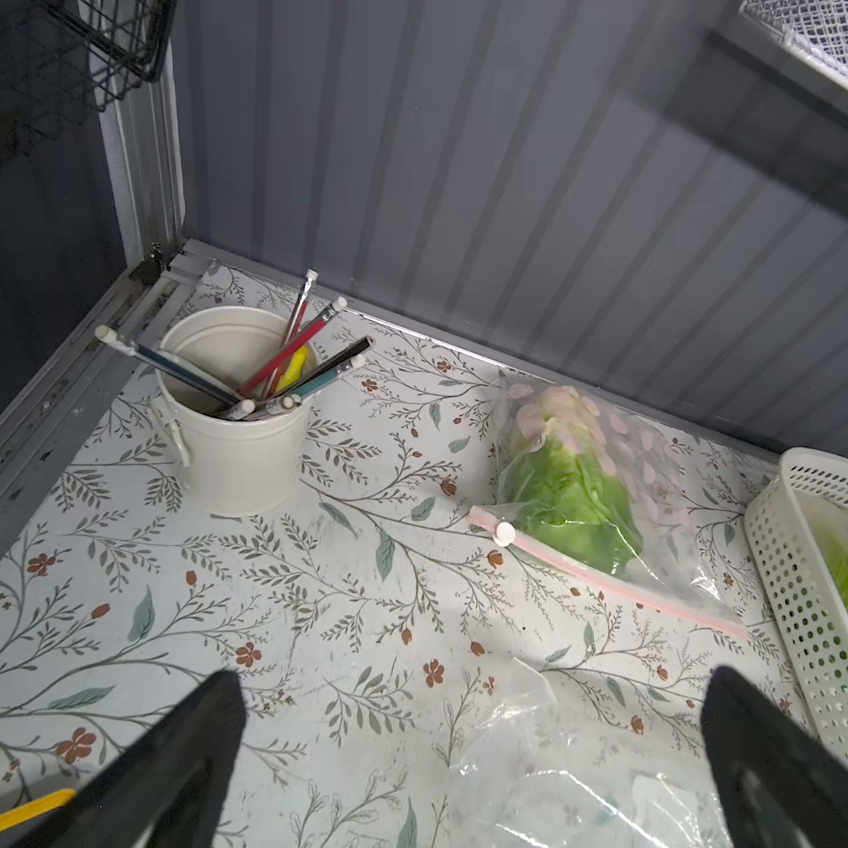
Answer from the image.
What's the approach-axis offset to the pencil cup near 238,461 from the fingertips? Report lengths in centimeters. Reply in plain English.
The pencil cup near 238,461 is 19.9 centimetres ahead.
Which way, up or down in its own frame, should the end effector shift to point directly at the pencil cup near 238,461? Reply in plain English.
Shift down.
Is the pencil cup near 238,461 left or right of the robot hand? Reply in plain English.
Hmm, left.
